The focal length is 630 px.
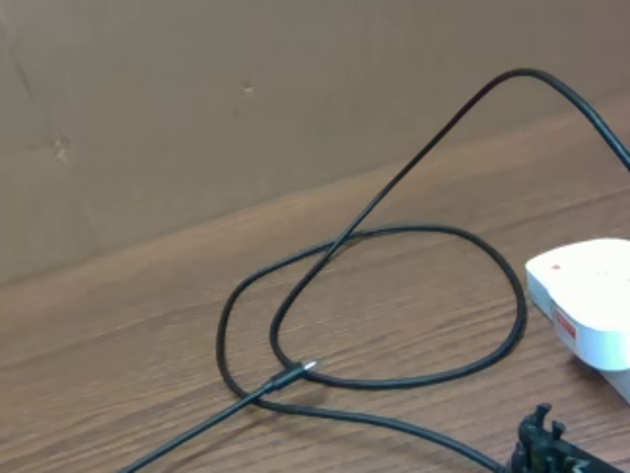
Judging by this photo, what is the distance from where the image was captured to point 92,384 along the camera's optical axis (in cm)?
43.5

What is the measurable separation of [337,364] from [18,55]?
1.319 ft

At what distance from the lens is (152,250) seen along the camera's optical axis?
60.3 cm

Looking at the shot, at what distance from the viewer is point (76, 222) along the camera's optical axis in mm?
616

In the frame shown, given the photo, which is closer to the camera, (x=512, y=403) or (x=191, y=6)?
(x=512, y=403)

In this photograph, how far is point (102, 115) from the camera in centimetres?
57.5

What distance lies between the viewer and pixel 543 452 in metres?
0.093

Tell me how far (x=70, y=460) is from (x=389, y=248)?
27.2 cm

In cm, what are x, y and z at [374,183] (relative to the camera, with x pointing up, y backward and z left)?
(4.8, -59.9, -5.2)

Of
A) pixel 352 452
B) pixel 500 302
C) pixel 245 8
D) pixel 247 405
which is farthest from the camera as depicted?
pixel 245 8

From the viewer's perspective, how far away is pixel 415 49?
0.594m

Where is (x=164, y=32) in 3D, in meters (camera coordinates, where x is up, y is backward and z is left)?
(0.184, -0.552, 0.135)

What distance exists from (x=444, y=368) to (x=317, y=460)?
8.9cm

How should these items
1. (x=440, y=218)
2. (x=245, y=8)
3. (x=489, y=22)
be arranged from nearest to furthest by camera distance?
(x=440, y=218) → (x=245, y=8) → (x=489, y=22)

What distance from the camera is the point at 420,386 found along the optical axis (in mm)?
360

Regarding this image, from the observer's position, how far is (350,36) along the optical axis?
579 mm

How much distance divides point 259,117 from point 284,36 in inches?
3.06

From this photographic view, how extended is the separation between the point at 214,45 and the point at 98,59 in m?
0.108

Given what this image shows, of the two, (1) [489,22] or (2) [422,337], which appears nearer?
(2) [422,337]

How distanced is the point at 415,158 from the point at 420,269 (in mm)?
185

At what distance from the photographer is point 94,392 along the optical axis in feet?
1.393

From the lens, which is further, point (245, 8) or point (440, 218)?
point (245, 8)

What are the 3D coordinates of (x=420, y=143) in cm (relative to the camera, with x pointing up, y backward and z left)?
(9.0, -63.4, -9.9)
